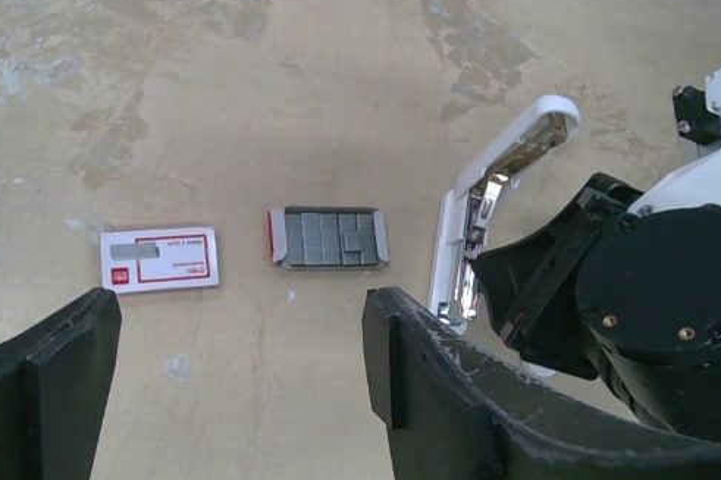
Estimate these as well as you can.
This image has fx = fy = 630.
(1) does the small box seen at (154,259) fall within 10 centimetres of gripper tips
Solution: No.
